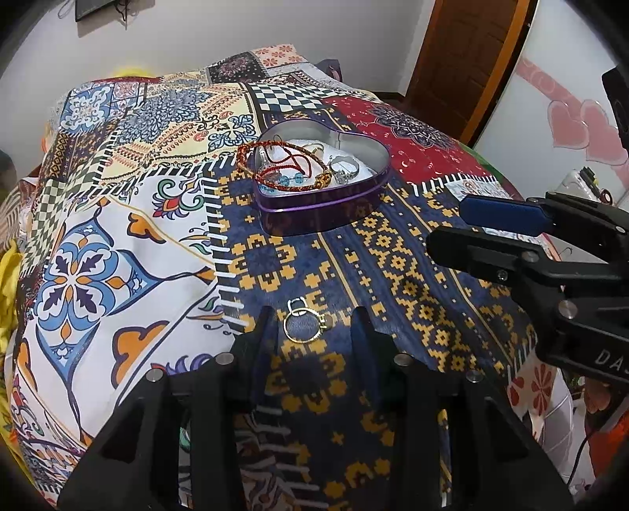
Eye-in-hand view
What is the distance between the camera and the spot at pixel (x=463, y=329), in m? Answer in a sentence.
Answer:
Seen from the camera, the spot at pixel (x=463, y=329) lies at a depth of 0.119 m.
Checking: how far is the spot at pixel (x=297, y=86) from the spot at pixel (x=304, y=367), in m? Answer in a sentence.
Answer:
As the crow flies, the spot at pixel (x=297, y=86) to the spot at pixel (x=304, y=367) is 0.362 m.
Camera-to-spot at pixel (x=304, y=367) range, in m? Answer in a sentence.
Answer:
The distance between the lens and the spot at pixel (x=304, y=367) is 0.107 m.
